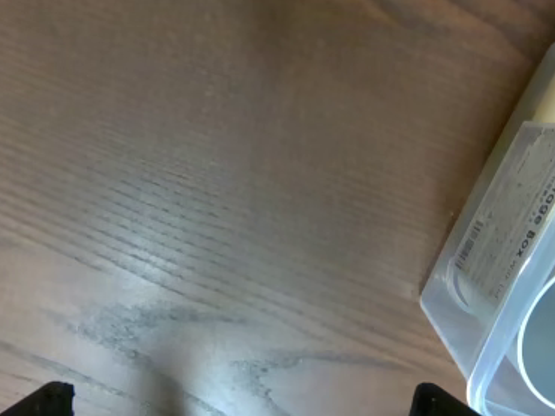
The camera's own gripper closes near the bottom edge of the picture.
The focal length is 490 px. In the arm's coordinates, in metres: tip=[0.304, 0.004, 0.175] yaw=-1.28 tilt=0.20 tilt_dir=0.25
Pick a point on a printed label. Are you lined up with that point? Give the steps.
Printed label: pixel (522, 192)
Going straight down, the gripper lands at: (230, 212)
Offset right in the image ≈ 0.130 m
Offset up in the image ≈ 0.023 m
Image right, in the arm's axes = (cos(yaw), sin(yaw)) = (cos(-1.28), sin(-1.28)) = (0.287, -0.958)
Image up, in the arm's axes = (-sin(yaw), cos(yaw)) = (0.958, 0.287)
Move = offset right × image right + offset up × image up = 0.130 × (0.287, -0.958) + 0.023 × (0.958, 0.287) = (0.059, -0.118) m
New position = tip + move = (0.304, 0.004) + (0.059, -0.118) = (0.363, -0.114) m
Distance to move = √(0.059² + (-0.118)²) = 0.132 m
Lined up (within 0.02 m)? 0.132 ≥ 0.02, so no
